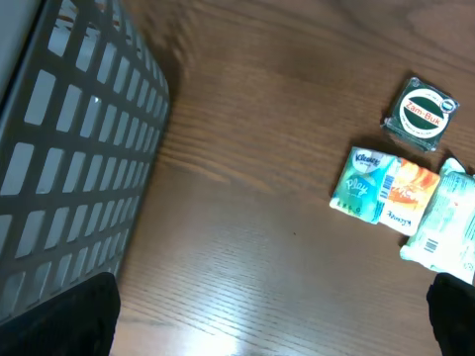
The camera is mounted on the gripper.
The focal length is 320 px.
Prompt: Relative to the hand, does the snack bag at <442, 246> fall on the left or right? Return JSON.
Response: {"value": "right"}

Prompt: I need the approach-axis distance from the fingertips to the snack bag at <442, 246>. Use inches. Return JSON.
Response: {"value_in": 8.2}

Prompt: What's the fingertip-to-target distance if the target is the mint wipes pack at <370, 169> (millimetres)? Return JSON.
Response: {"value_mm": 272}

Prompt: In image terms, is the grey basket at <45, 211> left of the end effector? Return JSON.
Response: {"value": true}

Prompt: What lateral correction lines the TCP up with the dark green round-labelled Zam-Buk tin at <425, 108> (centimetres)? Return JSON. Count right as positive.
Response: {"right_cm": 17.3}

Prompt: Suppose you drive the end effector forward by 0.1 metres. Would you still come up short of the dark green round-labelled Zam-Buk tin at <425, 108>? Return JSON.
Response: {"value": true}

